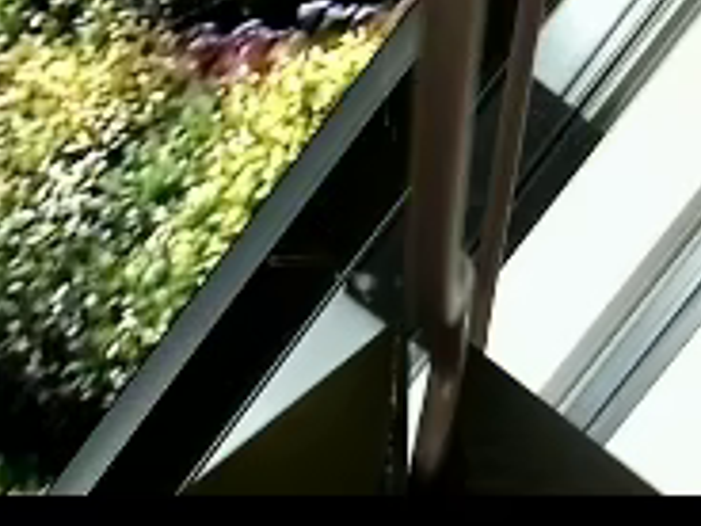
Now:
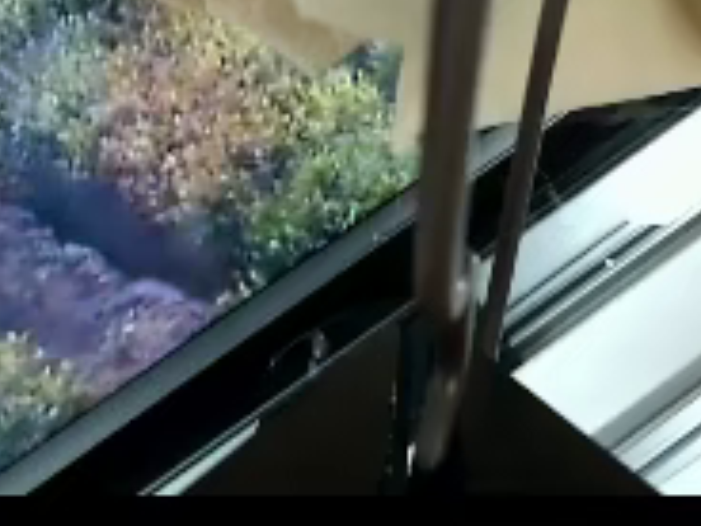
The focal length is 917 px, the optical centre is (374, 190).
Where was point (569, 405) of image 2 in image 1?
[663, 162]
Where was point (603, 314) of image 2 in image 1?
[671, 55]
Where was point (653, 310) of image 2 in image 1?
out of view
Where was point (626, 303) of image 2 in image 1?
[692, 34]
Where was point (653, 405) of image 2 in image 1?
out of view
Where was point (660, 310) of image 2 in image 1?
out of view
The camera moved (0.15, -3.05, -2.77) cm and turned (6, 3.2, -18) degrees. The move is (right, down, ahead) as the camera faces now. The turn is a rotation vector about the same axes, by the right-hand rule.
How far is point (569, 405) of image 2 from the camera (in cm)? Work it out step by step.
Match in image 1: (663, 162)
Lens distortion: small
Without the rotation = (663, 162) rotated by (-6, -3.2, 18) degrees = (590, 338)
Shift in y = 338 - 405 = -67 px
Pixels from centre = 338 - 190 = 148 px
Depth = (focal length × move down - pixels from centre × move ahead) / shift = (917 × (-3.05) - 148 × (-2.77)) / (-67) = (-2796.85 - (-409.96)) / (-67) = -2386.89 / (-67) = 35.6 cm
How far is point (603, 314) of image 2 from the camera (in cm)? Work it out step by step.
Match in image 1: (671, 55)
Lens distortion: small
Without the rotation = (671, 55) rotated by (-6, -3.2, 18) degrees = (627, 240)
Shift in y = 240 - 314 = -74 px
Pixels from centre = 240 - 190 = 50 px
Depth = (focal length × move down - pixels from centre × move ahead) / shift = (917 × (-3.05) - 50 × (-2.77)) / (-74) = (-2796.85 - (-138.5)) / (-74) = -2658.35 / (-74) = 35.9 cm
